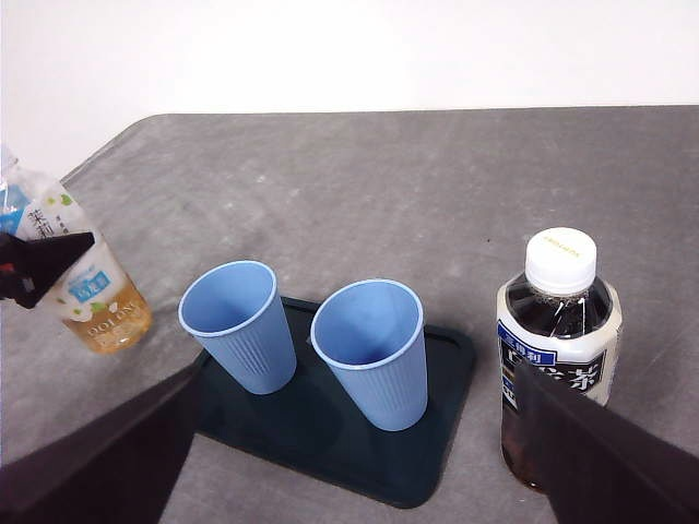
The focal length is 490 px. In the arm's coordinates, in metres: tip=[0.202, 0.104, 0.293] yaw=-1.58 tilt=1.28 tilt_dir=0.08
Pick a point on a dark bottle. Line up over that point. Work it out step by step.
Dark bottle: at (557, 349)
Spot straight below the gripper: below the image
Gap right in the image ≈ 0.070 m
Gap up in the image ≈ 0.081 m
Image right, in the arm's axes = (cos(yaw), sin(yaw)) = (cos(-1.58), sin(-1.58)) = (-0.009, -1.000)
Image up, in the arm's axes = (-sin(yaw), cos(yaw)) = (1.000, -0.009)
Move = gap right · image right + gap up · image up = 0.070 · (-0.009, -1.000) + 0.081 · (1.000, -0.009) = (0.080, -0.071) m
New position = tip + move = (0.202, 0.104) + (0.080, -0.071) = (0.282, 0.033) m
Length of the move = √(0.080² + (-0.071)²) = 0.107 m
Lined up before moving (within 0.02 m)? 0.107 ≥ 0.02, so no
